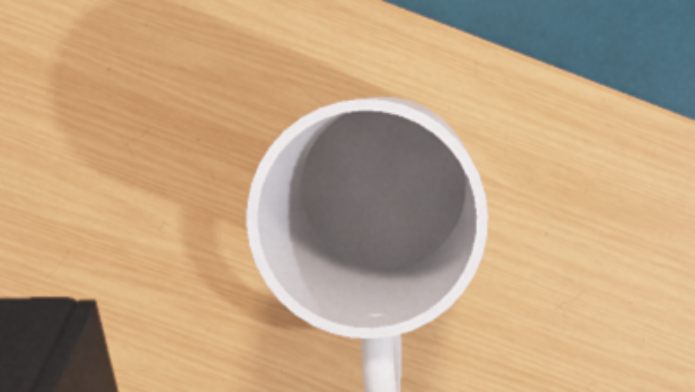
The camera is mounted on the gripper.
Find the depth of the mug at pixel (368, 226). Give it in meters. 0.385 meters
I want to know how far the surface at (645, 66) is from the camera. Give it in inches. 48.8 inches
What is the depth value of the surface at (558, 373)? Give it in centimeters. 38.9 centimeters
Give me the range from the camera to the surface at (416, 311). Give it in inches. 11.6 inches
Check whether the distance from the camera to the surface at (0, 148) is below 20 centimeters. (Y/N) N
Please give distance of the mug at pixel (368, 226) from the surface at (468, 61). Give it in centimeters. 7.4 centimeters
